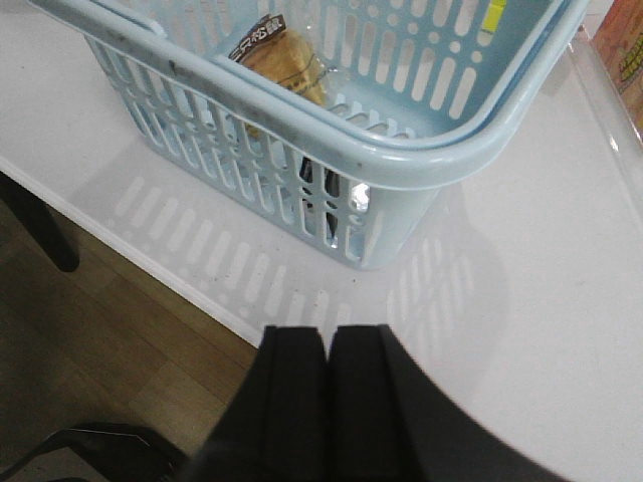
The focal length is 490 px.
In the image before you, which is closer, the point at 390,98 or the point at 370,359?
the point at 370,359

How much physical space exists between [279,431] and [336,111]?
0.422m

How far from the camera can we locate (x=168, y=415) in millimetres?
1077

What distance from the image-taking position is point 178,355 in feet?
3.736

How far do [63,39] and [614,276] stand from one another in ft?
1.865

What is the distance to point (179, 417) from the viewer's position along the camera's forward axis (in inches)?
42.33

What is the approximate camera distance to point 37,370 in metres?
1.116

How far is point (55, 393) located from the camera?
3.583 ft

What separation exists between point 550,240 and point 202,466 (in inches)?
15.79

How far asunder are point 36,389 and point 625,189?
46.01 inches

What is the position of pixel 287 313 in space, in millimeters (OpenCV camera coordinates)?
(-23, 64, 376)

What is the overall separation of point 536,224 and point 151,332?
0.971 metres

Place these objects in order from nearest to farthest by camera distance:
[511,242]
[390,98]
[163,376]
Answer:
[511,242], [390,98], [163,376]

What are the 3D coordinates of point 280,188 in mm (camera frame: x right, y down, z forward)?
(-28, -31, 368)

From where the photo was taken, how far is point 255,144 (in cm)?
32.9

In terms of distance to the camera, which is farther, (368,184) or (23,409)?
(23,409)

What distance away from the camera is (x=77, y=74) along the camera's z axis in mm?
498

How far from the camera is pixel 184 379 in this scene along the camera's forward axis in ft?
3.656

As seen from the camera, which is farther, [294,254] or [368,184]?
[294,254]

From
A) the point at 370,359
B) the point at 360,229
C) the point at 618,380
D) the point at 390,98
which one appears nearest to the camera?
the point at 370,359

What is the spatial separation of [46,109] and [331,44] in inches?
10.87

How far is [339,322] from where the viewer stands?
14.75 inches

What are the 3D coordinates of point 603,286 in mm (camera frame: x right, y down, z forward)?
(224, 45, 392)
